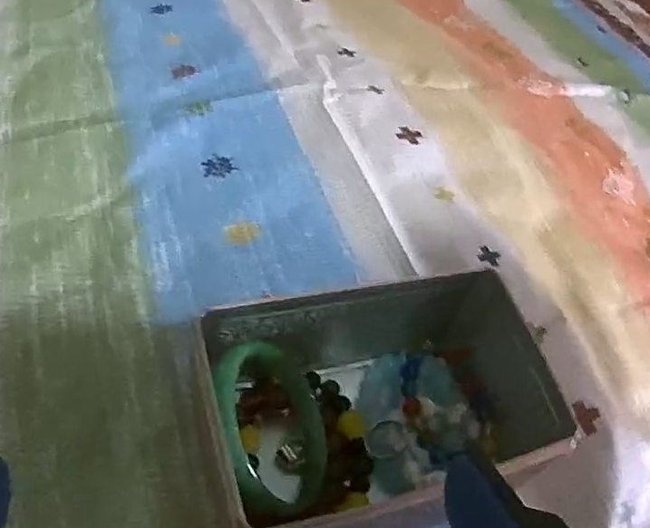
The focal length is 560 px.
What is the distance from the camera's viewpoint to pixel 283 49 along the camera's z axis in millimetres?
456

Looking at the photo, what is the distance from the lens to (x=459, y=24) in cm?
57.1

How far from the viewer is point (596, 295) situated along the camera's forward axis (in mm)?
344

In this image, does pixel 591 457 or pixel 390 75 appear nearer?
pixel 591 457

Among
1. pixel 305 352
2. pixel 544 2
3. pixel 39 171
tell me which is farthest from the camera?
pixel 544 2

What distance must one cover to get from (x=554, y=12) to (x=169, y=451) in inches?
29.16

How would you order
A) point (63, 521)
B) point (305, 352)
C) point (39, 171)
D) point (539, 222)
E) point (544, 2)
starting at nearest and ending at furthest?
point (63, 521) → point (305, 352) → point (39, 171) → point (539, 222) → point (544, 2)

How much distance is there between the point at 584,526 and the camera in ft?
0.770

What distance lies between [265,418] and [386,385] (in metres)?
0.064

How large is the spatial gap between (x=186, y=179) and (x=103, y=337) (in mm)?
126

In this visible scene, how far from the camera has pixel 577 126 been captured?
0.476m

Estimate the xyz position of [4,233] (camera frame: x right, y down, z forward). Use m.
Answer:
(-0.188, -0.021, 0.292)

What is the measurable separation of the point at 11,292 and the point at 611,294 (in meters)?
0.376

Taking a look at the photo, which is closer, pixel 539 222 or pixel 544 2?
pixel 539 222

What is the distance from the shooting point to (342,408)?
0.864ft

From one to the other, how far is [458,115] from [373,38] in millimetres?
124

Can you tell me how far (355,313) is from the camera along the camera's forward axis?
0.245m

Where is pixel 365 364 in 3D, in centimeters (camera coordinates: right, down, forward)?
(2.1, 5.1, 28.0)

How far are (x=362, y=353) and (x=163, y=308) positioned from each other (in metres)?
0.105

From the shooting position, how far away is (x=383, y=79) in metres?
0.449

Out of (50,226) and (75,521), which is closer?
(75,521)

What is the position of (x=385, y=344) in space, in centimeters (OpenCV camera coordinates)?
(3.1, 4.0, 27.5)

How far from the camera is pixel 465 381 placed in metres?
0.276
